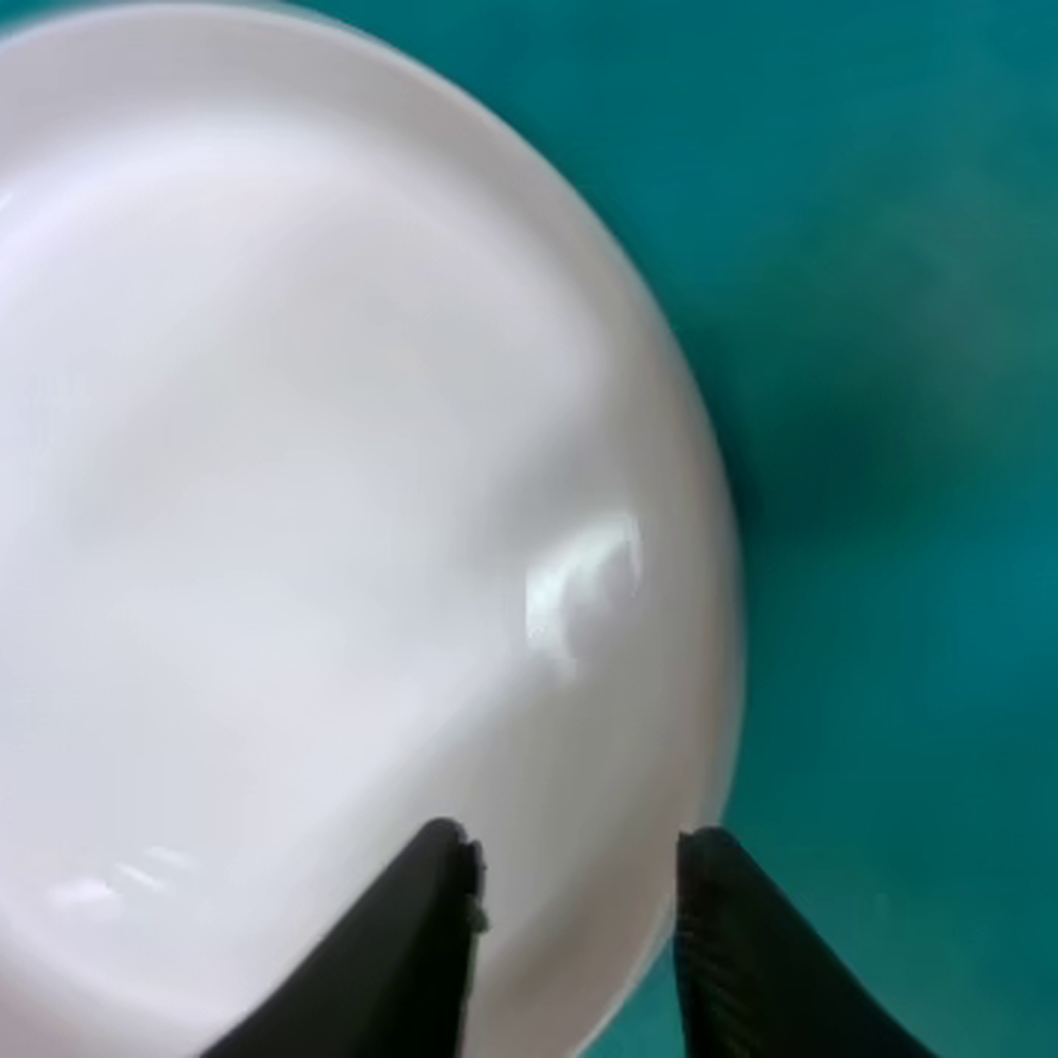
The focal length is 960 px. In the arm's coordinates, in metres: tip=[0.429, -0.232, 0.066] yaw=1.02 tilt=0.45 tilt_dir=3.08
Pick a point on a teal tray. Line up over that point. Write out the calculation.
Teal tray: pixel (991, 216)
Going straight down, the gripper lands at: (650, 728)
Error right in the image ≈ 0.048 m
Error up in the image ≈ 0.078 m
Image right, in the arm's axes = (cos(yaw), sin(yaw)) = (cos(1.02), sin(1.02)) = (0.523, 0.852)
Image up, in the arm's axes = (-sin(yaw), cos(yaw)) = (-0.852, 0.523)
Move = error right * image right + error up * image up = 0.048 * (0.523, 0.852) + 0.078 * (-0.852, 0.523) = (-0.041, 0.082) m
Target = tip + move = (0.429, -0.232) + (-0.041, 0.082) = (0.388, -0.150) m
Length of the move = sqrt((-0.041)^2 + 0.082^2) = 0.092 m
Lined up before the move (within 0.02 m)? 0.092 >= 0.02, so no
